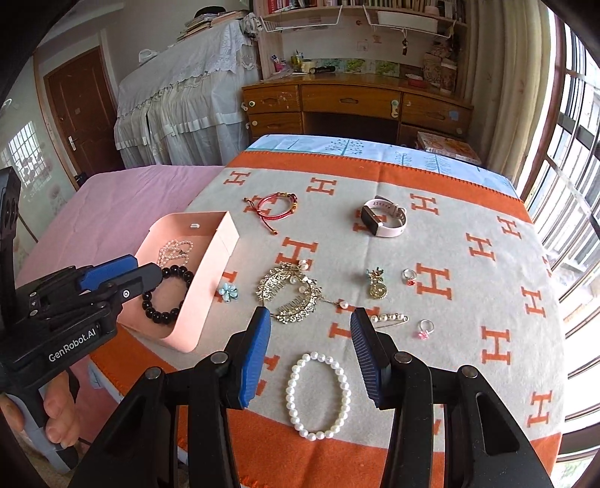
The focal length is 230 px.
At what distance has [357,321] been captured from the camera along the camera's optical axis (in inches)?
4.08

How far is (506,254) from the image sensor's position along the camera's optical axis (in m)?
0.256

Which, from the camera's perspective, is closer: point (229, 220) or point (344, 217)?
point (229, 220)

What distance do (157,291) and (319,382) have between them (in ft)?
0.793

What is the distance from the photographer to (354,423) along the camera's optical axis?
0.163 m

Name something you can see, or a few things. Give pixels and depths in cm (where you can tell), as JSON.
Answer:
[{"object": "blanket", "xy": [468, 300], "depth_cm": 22.4}, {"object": "white pearl bracelet", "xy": [318, 396]}, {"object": "gold comb", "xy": [291, 296], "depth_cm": 25.2}]

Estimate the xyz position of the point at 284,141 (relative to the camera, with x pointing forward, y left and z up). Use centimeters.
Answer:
(51.6, 6.3, 28.7)

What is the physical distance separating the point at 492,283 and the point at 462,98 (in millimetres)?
1130

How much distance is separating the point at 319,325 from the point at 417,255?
15.2cm

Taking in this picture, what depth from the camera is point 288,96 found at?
0.971 m

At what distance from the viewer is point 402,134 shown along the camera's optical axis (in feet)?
3.069

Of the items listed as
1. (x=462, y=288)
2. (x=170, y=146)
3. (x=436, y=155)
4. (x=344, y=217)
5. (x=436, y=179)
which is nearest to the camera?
(x=462, y=288)

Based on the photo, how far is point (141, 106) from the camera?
3.765 feet

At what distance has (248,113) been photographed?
43.41 inches

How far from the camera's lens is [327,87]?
87.8 cm

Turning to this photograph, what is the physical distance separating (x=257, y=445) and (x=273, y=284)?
0.582 feet

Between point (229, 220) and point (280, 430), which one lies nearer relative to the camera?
point (280, 430)

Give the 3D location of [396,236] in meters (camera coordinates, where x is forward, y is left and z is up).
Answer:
(0.293, -0.116, 0.029)
